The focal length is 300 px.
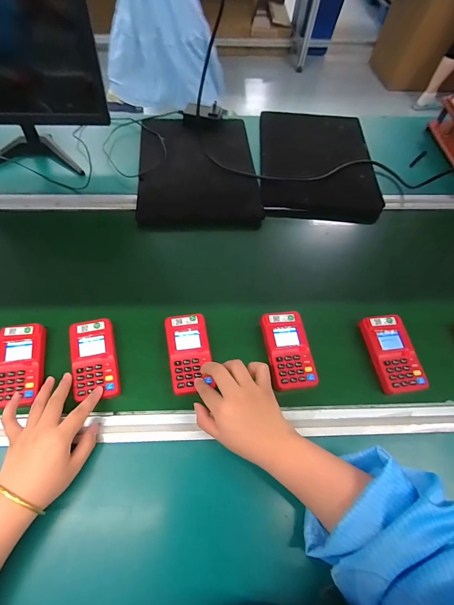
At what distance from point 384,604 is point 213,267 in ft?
2.25

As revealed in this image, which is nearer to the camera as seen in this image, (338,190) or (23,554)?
(23,554)

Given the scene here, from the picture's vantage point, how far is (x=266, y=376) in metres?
0.37

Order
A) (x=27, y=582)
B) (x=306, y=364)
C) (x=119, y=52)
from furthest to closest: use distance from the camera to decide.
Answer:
(x=119, y=52) → (x=306, y=364) → (x=27, y=582)

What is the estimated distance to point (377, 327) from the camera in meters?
0.50

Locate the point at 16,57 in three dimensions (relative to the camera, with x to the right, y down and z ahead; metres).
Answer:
(-0.773, -0.875, 1.154)

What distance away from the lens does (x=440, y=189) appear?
2.474 feet

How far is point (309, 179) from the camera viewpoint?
70.3cm

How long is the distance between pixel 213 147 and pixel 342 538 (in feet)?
2.27

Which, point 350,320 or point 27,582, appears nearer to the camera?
point 27,582

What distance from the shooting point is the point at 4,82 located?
760 mm

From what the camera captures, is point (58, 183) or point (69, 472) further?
point (58, 183)

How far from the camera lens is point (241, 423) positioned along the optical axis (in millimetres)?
339

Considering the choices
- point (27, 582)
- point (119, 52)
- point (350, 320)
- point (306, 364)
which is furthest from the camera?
point (119, 52)

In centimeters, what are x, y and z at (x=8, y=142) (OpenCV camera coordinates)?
(-46.5, -33.2, 64.8)

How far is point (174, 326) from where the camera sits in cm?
45.6

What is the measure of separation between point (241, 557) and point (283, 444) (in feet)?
0.52

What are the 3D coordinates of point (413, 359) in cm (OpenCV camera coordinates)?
(27.6, 9.0, 47.3)

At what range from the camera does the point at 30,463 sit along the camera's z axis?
0.30 metres

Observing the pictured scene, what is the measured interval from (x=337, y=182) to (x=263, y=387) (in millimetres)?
520

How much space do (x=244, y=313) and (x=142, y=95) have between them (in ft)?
5.95

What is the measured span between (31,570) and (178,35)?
2179mm

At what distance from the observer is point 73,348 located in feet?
1.38
